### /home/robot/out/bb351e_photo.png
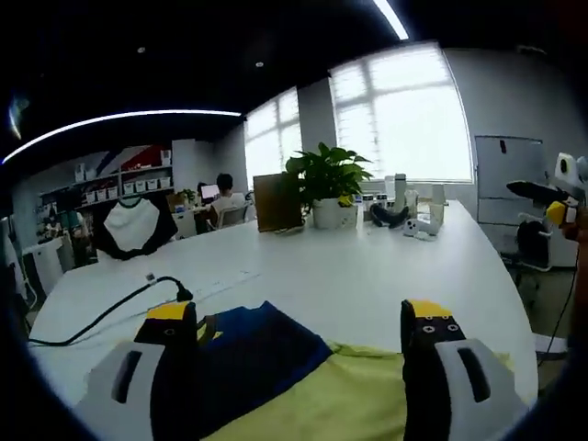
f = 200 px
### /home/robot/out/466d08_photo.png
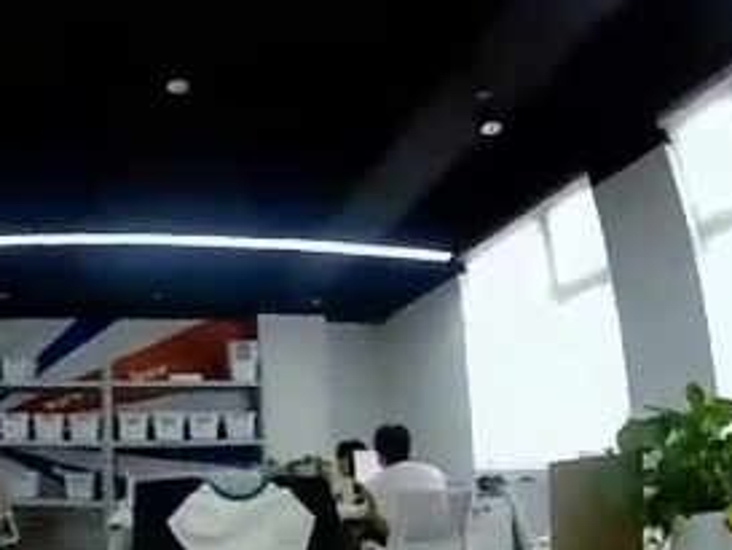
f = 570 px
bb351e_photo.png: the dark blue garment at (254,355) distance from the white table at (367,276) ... 28.5 centimetres
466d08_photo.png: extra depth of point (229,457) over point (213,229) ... 74.8 centimetres
